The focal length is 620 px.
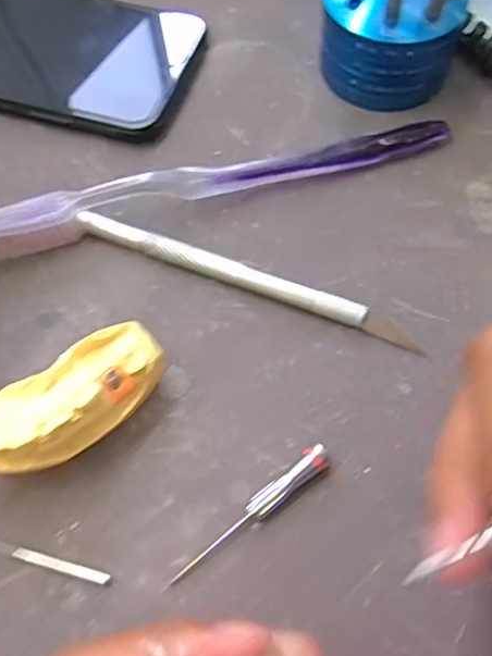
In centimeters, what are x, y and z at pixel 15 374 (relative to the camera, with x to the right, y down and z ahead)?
(-7.9, 1.6, 21.9)

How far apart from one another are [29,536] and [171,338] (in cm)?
7.7

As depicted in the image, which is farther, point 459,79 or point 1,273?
point 459,79

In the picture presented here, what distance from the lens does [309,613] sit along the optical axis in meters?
0.185

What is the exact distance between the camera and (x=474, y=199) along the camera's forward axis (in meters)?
0.246

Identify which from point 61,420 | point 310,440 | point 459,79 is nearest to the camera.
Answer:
point 61,420

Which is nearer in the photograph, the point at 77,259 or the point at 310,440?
the point at 310,440

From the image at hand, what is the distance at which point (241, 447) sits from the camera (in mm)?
207

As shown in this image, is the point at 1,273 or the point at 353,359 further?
the point at 1,273

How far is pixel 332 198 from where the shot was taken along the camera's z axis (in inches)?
9.76

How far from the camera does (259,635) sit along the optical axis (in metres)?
0.134

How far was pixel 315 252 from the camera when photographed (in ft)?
0.775

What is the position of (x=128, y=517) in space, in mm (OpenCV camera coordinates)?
(-36, 59, 199)

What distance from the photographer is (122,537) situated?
196mm

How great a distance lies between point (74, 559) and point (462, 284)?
0.161m

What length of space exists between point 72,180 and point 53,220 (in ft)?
0.114

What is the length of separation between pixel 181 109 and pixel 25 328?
0.387ft

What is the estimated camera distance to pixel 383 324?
0.219 metres

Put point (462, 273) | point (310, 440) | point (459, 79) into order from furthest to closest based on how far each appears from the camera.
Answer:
point (459, 79), point (462, 273), point (310, 440)

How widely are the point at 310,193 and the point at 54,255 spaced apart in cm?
10.3

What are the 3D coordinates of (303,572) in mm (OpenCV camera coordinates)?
(17, 74, 190)

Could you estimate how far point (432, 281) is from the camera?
229mm
